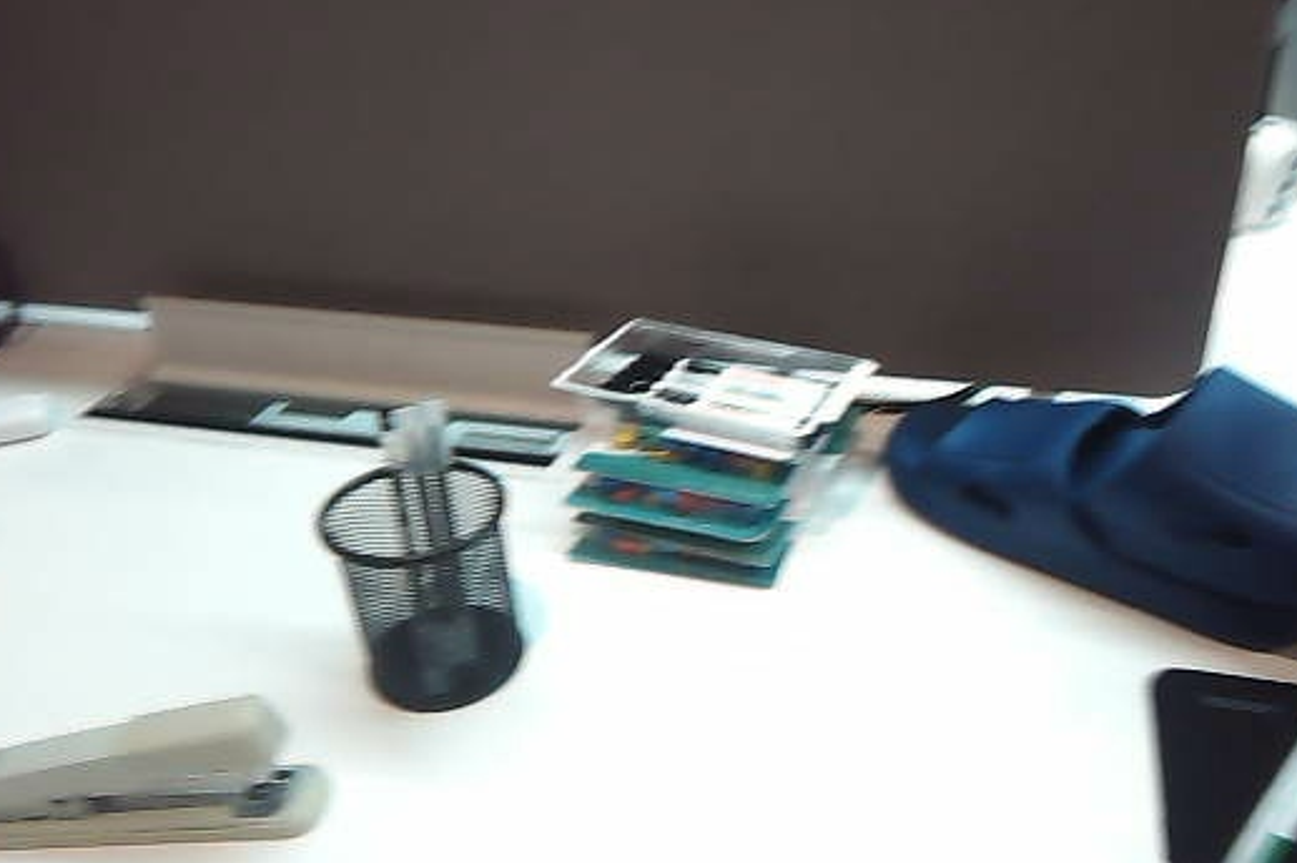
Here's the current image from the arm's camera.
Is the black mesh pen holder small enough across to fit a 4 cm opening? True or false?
False.

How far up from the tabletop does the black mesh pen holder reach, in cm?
The black mesh pen holder rises 9.6 cm from the tabletop.

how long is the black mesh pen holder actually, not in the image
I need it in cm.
The actual length of the black mesh pen holder is close to 12.2 cm.

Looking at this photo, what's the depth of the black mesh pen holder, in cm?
From where the picture was taken, the black mesh pen holder is about 52.8 cm away.

